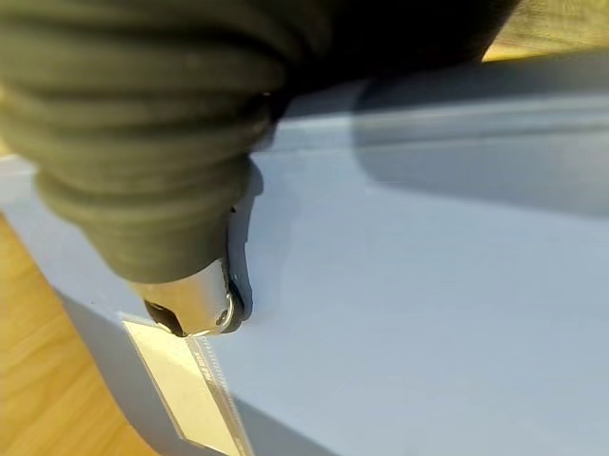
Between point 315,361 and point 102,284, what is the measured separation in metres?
0.100

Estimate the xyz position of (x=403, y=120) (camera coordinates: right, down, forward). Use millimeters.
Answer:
(20, -21, 52)

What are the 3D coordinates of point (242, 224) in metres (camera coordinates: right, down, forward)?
(-0.013, -0.005, 0.082)

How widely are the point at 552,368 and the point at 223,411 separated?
0.125 meters

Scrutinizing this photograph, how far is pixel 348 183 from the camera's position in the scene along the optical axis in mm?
63

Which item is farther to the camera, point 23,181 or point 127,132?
point 23,181

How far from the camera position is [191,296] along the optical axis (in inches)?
3.38

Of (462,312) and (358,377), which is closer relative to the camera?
(462,312)

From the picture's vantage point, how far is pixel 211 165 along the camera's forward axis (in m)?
0.063

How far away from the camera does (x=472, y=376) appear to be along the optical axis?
0.072 m

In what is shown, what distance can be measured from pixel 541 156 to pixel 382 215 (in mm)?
27

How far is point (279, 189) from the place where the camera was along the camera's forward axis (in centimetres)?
7.1

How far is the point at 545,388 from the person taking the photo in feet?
0.210

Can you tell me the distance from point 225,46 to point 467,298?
68 millimetres

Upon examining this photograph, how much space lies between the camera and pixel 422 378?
0.260 ft

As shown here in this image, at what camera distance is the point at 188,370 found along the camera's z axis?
13.5cm

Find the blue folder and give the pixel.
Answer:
[427, 285]

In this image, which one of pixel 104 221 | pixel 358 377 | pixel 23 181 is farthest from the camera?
pixel 23 181
